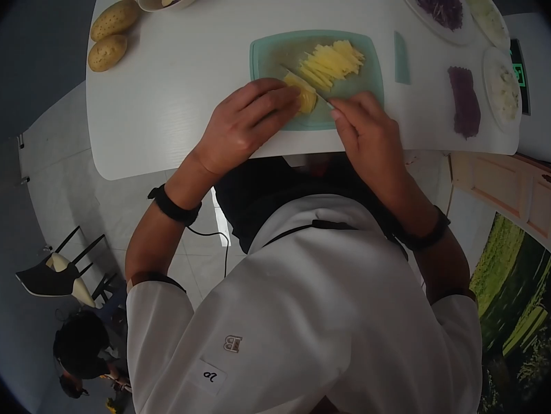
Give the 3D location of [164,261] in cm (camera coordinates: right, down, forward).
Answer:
(-17.9, 9.0, 30.2)

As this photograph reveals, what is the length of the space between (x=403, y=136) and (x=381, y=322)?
0.26 m

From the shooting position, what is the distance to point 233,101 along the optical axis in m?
0.21

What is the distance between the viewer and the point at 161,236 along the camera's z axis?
0.898ft

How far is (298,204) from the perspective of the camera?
38.6 centimetres

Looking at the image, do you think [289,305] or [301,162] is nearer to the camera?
[289,305]

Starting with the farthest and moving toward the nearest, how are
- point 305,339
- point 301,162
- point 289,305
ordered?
point 301,162 → point 289,305 → point 305,339

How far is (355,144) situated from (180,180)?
0.743ft

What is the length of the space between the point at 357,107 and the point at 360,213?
19.2 cm

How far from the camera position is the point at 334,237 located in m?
0.27

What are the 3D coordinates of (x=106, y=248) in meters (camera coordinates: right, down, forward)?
(-1.325, 0.346, 1.254)

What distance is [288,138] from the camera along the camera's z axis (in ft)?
0.93

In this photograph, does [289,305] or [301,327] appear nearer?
[301,327]

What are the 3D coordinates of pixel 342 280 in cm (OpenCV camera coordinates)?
(7.2, 8.0, 21.4)

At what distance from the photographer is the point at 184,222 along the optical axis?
0.973 ft

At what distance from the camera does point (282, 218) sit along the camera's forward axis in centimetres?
37.9

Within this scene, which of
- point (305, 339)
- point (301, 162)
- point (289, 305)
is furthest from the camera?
point (301, 162)

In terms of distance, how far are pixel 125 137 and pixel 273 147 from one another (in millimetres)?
1643

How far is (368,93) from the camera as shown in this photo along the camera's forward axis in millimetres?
218

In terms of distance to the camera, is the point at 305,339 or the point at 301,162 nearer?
the point at 305,339

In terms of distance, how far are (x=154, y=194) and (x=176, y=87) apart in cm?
216.8

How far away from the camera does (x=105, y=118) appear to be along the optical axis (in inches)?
45.22

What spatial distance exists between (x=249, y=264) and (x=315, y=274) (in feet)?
0.38
